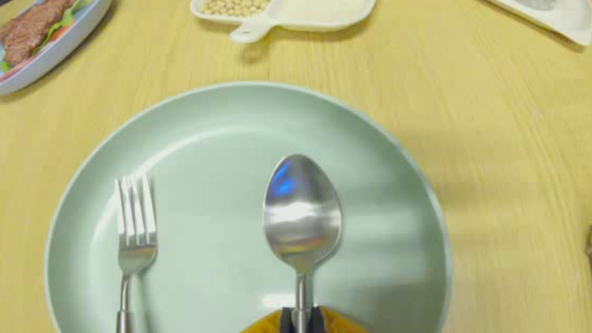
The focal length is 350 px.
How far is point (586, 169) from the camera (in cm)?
18.2
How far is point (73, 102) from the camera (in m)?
0.237
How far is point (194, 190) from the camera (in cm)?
18.5
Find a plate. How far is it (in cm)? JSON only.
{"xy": [219, 125], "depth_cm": 20.1}
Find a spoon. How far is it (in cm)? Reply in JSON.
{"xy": [302, 215], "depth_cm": 16.3}
